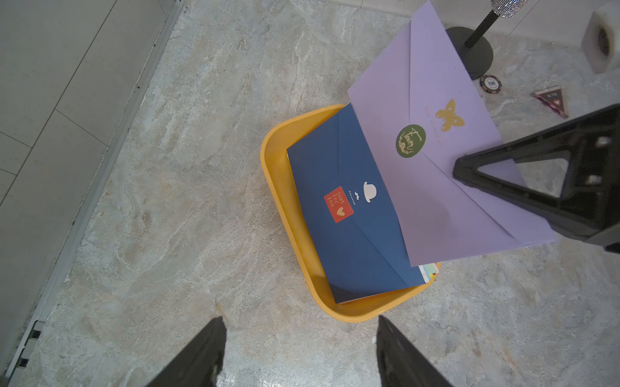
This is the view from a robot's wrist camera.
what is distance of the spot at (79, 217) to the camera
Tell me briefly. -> From the viewpoint of this photo, the spot at (79, 217) is 31.5 centimeters away.
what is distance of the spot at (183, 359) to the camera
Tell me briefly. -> From the viewpoint of this photo, the spot at (183, 359) is 6.9 centimeters away.
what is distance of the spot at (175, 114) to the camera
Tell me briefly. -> From the viewpoint of this photo, the spot at (175, 114) is 35.3 centimeters away.
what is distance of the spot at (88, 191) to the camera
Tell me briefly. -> From the viewpoint of this photo, the spot at (88, 191) is 33.9 centimeters away.
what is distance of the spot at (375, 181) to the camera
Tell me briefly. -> From the viewpoint of this photo, the spot at (375, 181) is 25.0 centimeters away.
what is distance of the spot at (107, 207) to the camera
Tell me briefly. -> From the viewpoint of this photo, the spot at (107, 207) is 30.7 centimeters away.
